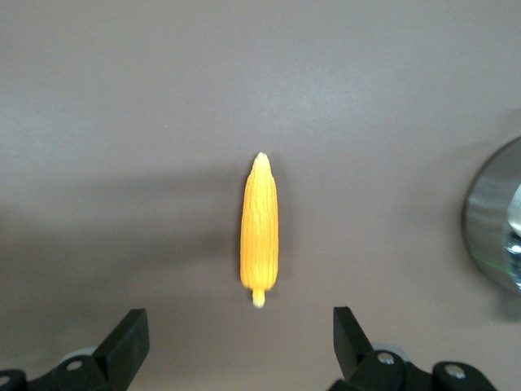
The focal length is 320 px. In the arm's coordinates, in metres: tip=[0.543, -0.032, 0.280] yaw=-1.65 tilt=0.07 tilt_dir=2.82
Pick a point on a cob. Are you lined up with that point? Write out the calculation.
Cob: pixel (259, 229)
Where the gripper would land: (255, 211)
Gap right in the image ≈ 0.005 m
Gap up in the image ≈ -0.023 m
Image right, in the arm's axes = (cos(yaw), sin(yaw)) = (cos(-1.65), sin(-1.65)) = (-0.079, -0.997)
Image up, in the arm's axes = (-sin(yaw), cos(yaw)) = (0.997, -0.079)
Move = gap right × image right + gap up × image up = 0.005 × (-0.079, -0.997) + (-0.023) × (0.997, -0.079) = (-0.023, -0.003) m
Goal = tip + move = (0.543, -0.032) + (-0.023, -0.003) = (0.520, -0.035) m
Distance to move = √((-0.023)² + (-0.003)²) = 0.023 m
Lined up (within 0.02 m)? 0.023 ≥ 0.02, so no
